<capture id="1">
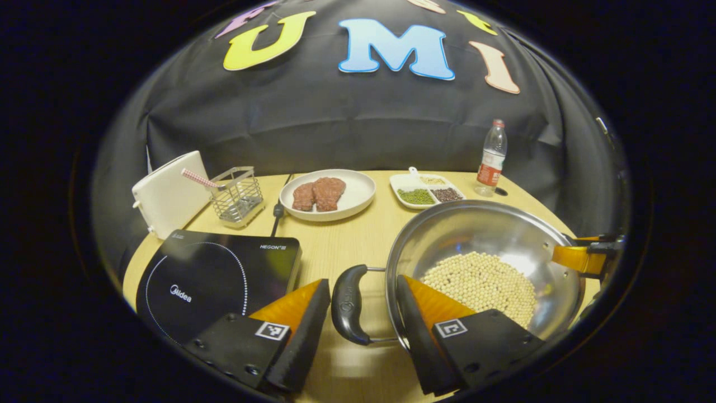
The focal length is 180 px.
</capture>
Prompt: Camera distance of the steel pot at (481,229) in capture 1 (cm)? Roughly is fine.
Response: 21

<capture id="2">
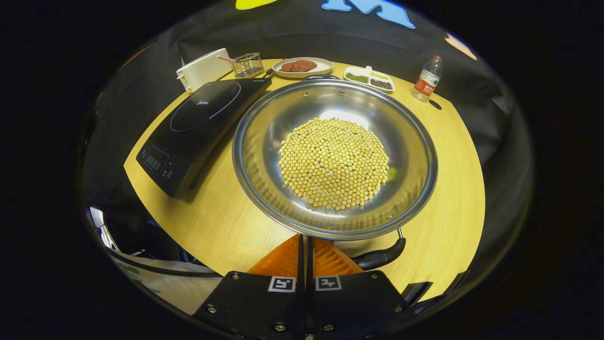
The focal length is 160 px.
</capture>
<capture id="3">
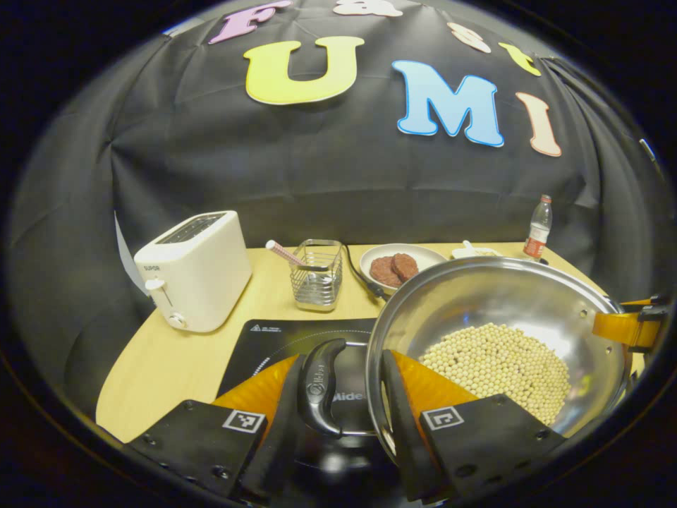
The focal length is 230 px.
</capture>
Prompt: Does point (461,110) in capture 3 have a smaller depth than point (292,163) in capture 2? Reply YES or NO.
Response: NO

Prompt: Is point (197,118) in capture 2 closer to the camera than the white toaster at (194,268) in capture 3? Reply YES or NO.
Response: YES

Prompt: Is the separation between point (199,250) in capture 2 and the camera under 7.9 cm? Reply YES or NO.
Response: NO

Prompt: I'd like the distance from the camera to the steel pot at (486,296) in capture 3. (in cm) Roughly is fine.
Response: 22

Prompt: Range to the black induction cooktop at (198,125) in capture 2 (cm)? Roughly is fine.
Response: 23

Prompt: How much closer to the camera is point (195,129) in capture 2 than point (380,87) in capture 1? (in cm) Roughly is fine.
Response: 18

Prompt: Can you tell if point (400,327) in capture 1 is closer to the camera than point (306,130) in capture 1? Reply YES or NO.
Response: YES

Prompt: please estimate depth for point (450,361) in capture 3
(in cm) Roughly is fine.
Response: 17

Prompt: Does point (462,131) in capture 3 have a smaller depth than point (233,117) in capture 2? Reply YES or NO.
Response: NO

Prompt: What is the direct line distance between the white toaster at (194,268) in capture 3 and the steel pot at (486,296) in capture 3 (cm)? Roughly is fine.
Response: 40

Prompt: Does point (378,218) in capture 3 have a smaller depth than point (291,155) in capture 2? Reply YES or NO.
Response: NO

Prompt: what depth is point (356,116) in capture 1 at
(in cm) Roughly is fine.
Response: 46

